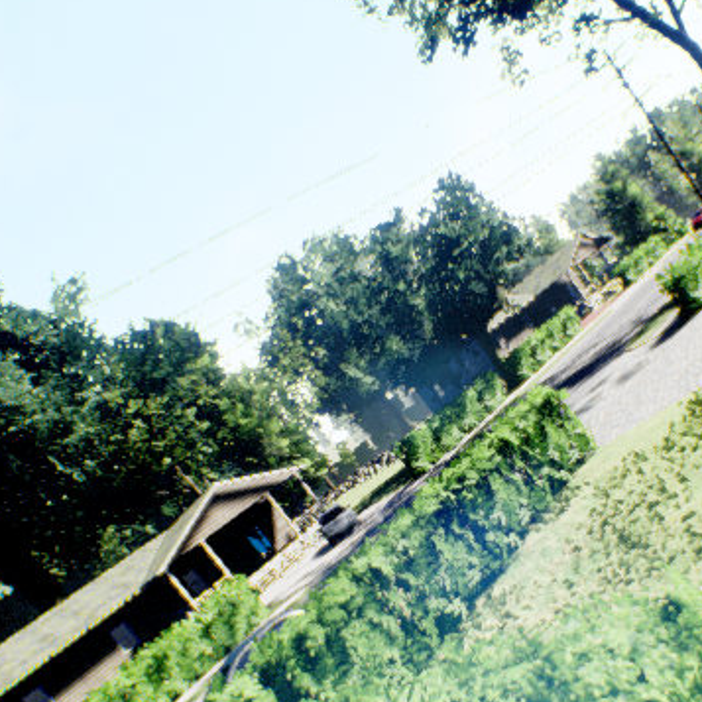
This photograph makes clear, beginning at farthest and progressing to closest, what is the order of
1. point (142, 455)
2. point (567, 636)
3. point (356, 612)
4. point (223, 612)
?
point (142, 455) → point (223, 612) → point (356, 612) → point (567, 636)

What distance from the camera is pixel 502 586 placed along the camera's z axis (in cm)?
1027

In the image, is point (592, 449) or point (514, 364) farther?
point (514, 364)

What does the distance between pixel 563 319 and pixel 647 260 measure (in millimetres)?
17581

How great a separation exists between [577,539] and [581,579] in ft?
2.66

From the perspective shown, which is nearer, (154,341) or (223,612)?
(223,612)

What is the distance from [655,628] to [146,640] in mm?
39650

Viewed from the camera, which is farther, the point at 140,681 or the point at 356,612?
the point at 140,681

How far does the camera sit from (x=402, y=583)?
10874mm

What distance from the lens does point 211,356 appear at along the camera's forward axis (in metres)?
70.3

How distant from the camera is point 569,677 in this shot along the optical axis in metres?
2.56

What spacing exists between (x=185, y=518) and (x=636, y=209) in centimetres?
5160

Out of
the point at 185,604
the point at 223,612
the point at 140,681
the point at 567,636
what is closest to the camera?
the point at 567,636

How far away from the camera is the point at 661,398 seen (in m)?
13.4

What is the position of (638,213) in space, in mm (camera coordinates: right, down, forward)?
(29243, -13700, 63493)

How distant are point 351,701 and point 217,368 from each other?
2327 inches

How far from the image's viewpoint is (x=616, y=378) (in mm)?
20081

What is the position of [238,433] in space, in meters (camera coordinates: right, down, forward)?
(-10.98, 8.75, 65.09)

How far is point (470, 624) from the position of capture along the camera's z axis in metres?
9.77

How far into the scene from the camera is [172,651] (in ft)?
76.0

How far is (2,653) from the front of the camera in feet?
119

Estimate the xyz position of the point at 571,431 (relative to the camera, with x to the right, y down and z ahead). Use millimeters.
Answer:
(5023, 1849, 13700)

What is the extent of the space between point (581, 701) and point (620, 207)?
2776 inches
